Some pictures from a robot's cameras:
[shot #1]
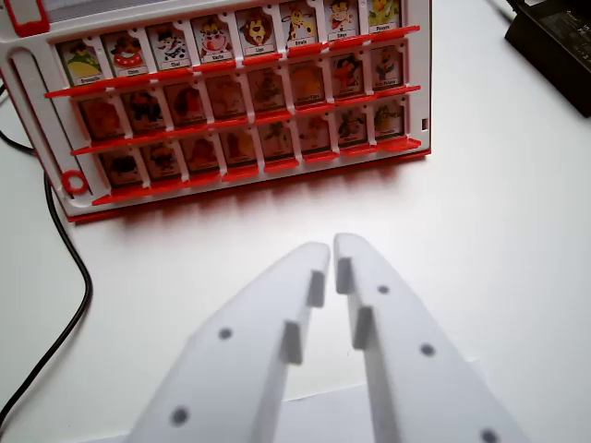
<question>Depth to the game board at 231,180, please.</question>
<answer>244 mm</answer>
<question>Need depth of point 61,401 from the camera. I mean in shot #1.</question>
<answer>212 mm</answer>
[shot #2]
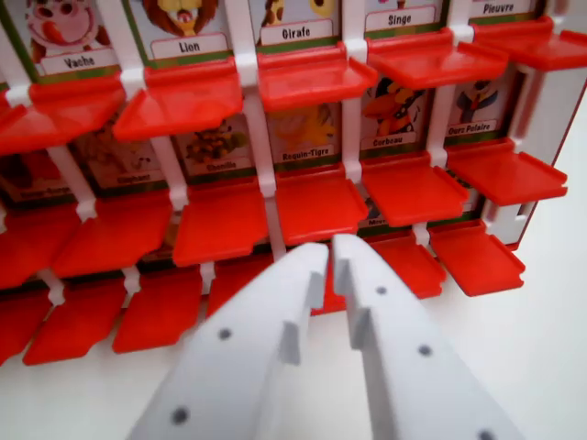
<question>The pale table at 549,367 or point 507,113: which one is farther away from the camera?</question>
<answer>the pale table at 549,367</answer>
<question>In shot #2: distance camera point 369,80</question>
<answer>71 mm</answer>
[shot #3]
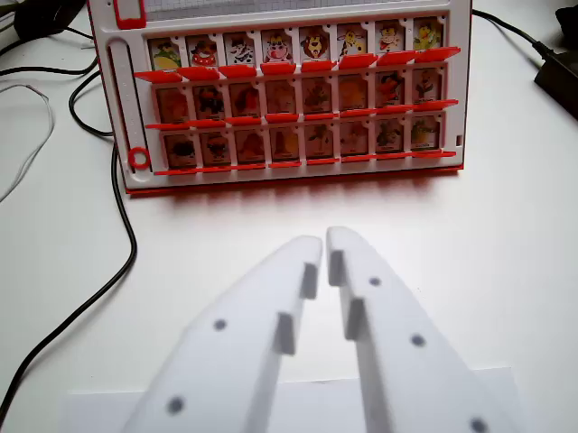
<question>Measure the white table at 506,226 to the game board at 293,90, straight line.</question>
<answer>209 mm</answer>
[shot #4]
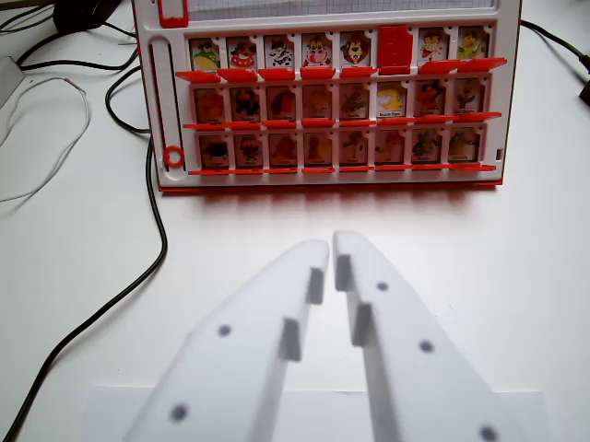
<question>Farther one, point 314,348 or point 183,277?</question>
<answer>point 183,277</answer>
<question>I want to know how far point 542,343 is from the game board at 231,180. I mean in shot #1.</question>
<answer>245 mm</answer>
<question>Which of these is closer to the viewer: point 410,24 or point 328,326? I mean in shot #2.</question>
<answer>point 410,24</answer>
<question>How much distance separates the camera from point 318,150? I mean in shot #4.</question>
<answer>282 mm</answer>
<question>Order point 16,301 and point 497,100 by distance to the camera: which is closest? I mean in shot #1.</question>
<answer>point 16,301</answer>
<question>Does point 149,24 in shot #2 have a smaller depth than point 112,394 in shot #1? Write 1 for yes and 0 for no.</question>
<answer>1</answer>
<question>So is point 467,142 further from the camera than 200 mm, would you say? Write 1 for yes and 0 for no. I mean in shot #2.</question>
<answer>0</answer>
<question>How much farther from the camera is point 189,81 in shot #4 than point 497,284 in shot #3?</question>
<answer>39 mm</answer>
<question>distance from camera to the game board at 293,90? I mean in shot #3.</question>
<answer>270 mm</answer>
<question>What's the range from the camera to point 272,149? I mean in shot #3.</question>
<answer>281 mm</answer>
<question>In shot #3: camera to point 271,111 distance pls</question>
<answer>276 mm</answer>
